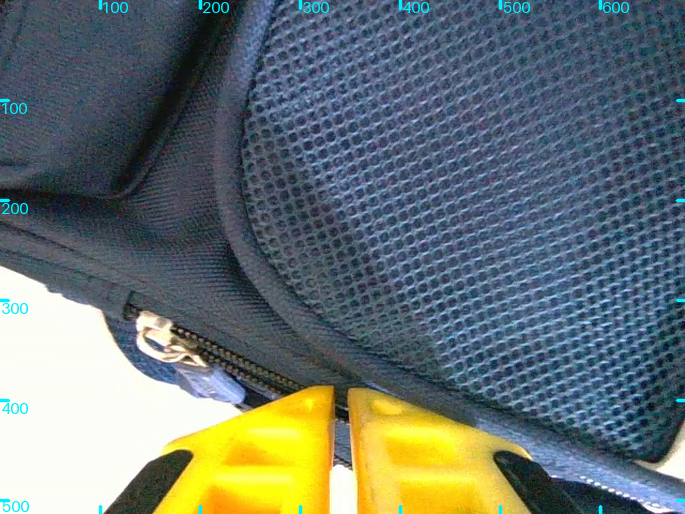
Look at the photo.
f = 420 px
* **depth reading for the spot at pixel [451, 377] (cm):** 8.4
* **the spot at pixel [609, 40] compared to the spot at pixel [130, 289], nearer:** spot at pixel [609, 40]
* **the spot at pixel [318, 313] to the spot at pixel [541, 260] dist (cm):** 4.5
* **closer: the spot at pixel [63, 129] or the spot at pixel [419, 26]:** spot at pixel [419, 26]
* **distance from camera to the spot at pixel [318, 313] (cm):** 8.8
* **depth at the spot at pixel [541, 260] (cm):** 8.0
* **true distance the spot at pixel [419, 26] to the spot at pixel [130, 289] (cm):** 8.9
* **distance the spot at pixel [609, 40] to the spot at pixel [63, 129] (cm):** 11.5
